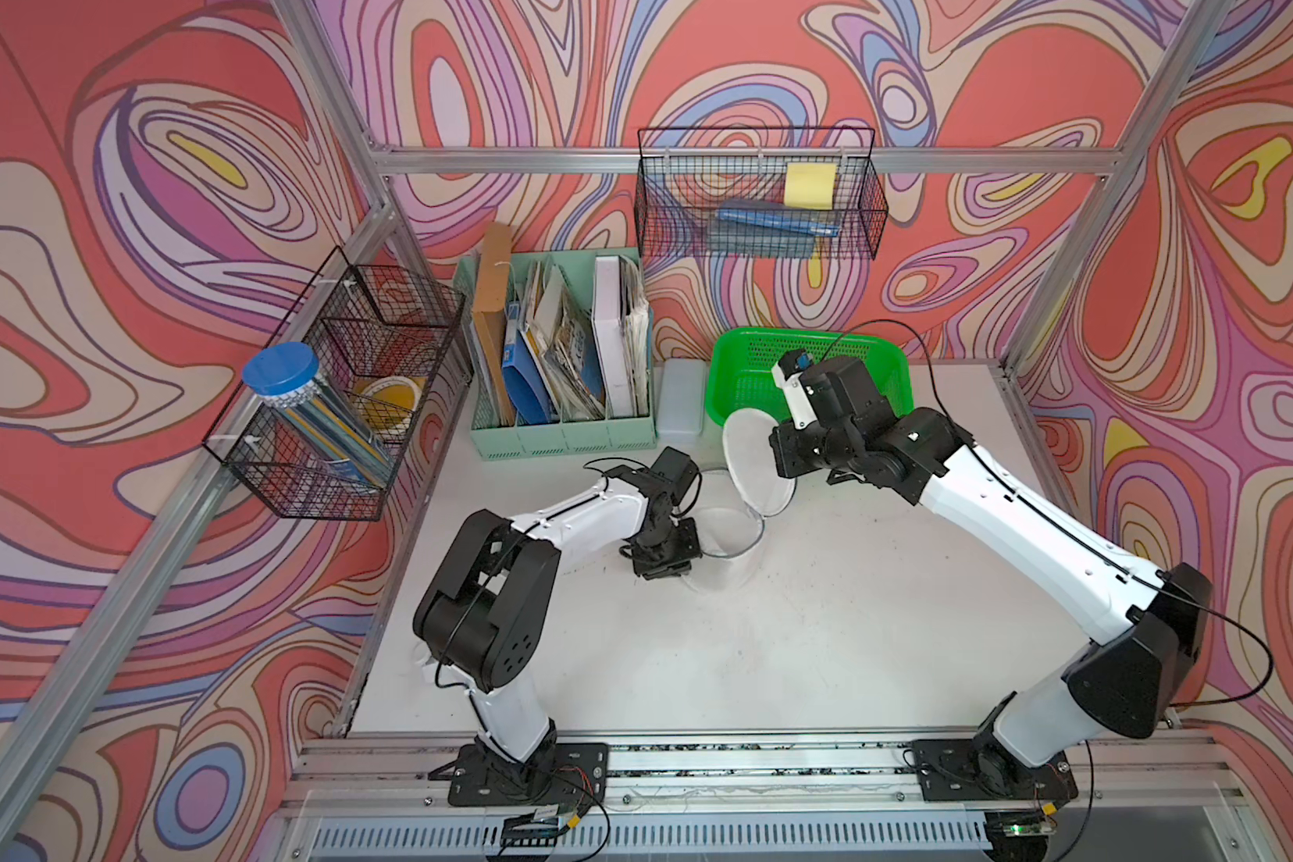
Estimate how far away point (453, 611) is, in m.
0.49
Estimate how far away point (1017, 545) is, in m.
0.48
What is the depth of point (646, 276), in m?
1.10
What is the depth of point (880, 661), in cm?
84.9
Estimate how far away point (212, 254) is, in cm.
63.7
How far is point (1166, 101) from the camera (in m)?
0.83
